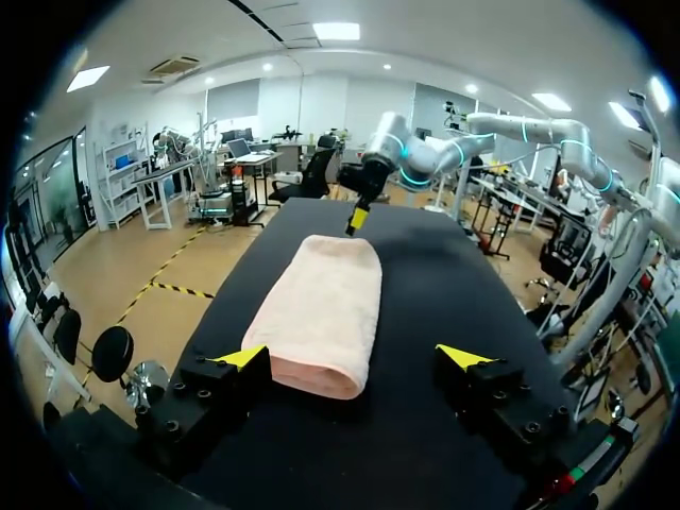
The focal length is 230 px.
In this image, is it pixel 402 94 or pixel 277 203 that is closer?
pixel 277 203

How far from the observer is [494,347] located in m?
0.34

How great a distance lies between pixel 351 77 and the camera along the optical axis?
3260mm

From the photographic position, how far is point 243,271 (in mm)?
454

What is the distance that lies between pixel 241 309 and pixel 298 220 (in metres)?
0.39

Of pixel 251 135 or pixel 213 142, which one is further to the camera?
pixel 251 135

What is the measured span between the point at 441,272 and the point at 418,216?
36.7 cm

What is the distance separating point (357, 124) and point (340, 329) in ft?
14.82

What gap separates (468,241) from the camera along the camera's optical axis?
688 mm

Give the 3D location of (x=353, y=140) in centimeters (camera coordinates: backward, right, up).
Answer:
(-400.4, 7.5, 245.1)

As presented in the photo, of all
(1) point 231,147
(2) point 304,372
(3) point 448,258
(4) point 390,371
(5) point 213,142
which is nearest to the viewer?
(2) point 304,372

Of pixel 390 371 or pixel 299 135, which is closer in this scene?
pixel 390 371

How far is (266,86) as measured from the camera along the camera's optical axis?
3.29 m

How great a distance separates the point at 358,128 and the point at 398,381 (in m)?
4.58

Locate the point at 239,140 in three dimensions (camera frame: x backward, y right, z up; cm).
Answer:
(-196.5, -119.1, 133.8)

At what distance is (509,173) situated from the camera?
3.51m

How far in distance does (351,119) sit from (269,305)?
448.8 centimetres

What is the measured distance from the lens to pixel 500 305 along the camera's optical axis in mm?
434

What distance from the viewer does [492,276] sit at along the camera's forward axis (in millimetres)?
529

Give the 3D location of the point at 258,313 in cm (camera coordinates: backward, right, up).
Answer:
(-34.9, -15.2, -8.3)

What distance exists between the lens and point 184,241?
6.216 ft

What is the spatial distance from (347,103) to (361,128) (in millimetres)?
593

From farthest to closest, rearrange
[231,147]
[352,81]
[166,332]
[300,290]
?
1. [352,81]
2. [231,147]
3. [166,332]
4. [300,290]
